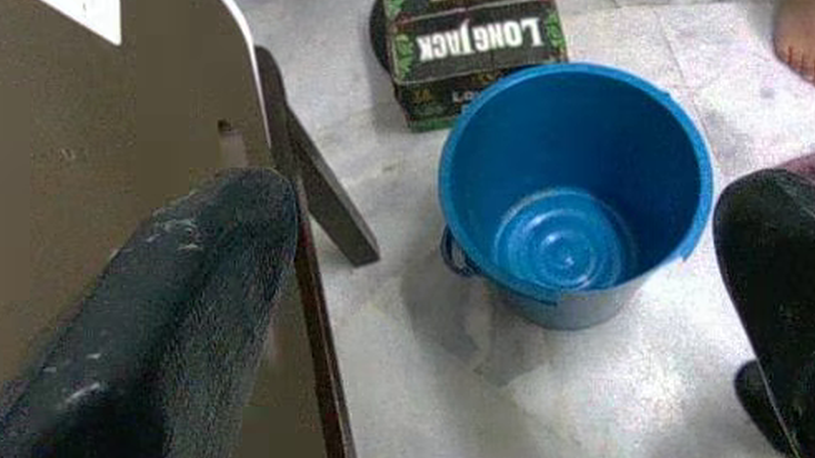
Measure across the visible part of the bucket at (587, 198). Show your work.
Real size ≈ 25.9 cm
Edges: (460, 116), (680, 259)
Apparent size = √((680 − 460)² + (259 − 116)²) = 262 px
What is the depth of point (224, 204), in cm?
8.0
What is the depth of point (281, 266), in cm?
9.9
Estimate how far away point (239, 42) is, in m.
0.402
